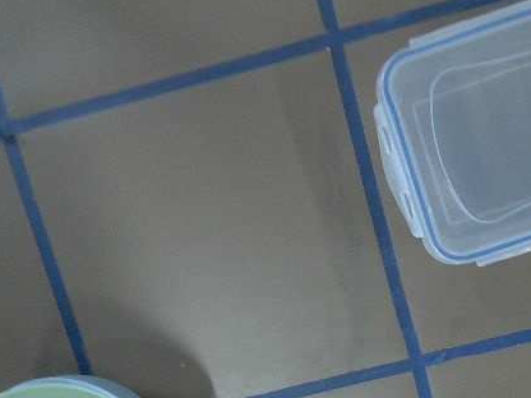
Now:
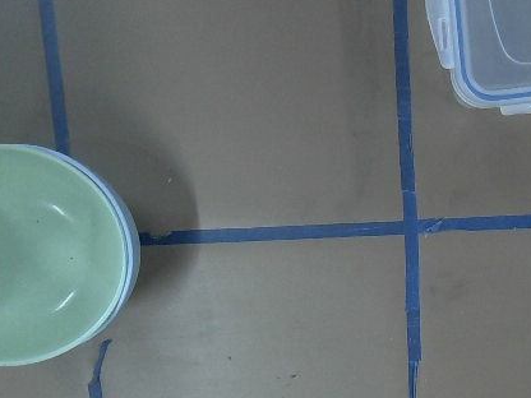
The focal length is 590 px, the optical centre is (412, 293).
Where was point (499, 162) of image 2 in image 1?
[490, 286]
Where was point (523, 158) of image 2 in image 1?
[513, 278]
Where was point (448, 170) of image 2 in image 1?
[442, 303]
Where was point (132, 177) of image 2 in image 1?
[147, 368]
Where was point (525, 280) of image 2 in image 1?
out of view
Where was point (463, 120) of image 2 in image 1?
hidden
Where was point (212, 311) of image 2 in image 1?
out of view
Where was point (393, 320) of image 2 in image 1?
out of view
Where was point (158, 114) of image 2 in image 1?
[159, 306]
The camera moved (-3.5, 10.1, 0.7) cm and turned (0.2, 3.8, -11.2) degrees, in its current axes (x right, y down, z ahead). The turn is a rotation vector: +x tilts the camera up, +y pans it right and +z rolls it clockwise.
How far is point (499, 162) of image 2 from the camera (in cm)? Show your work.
Same point in image 1: (490, 286)
Lens distortion: small
Without the rotation = (490, 286) rotated by (-0.2, -3.8, 11.2) degrees = (450, 299)
Disparity in y = 299 - 162 = 137 px
Pixels from centre = 299 - 293 = 6 px
Depth = (focal length · move down - pixels from centre · move ahead) / disparity = (590 · 10.1 - 6 · 0.7) / 137 = (5959 - 4.2) / 137 = 5954.8 / 137 = 43.5 cm
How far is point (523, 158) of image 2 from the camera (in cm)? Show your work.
Same point in image 1: (513, 278)
Lens distortion: small
Without the rotation = (513, 278) rotated by (-0.2, -3.8, 11.2) degrees = (474, 296)
Disparity in y = 296 - 158 = 138 px
Pixels from centre = 296 - 293 = 3 px
Depth = (focal length · move down - pixels from centre · move ahead) / disparity = (590 · 10.1 - 3 · 0.7) / 138 = (5959 - 2.1) / 138 = 5956.9 / 138 = 43.2 cm
